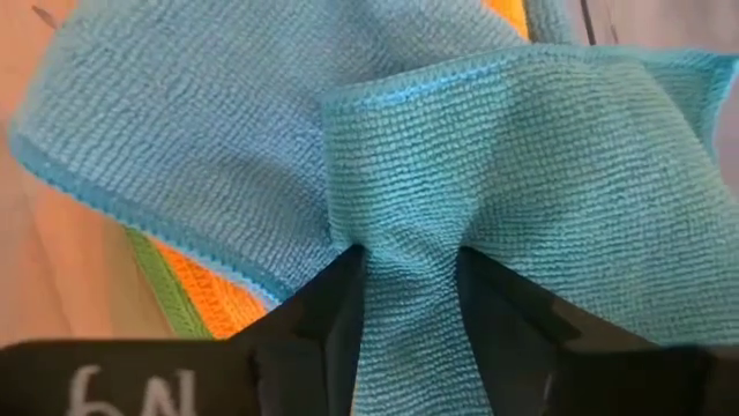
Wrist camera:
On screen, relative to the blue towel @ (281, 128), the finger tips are lower.
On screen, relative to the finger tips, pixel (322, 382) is lower.
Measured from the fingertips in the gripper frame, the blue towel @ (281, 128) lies 1.5 inches to the left, 1.5 inches up and 0.9 inches forward.
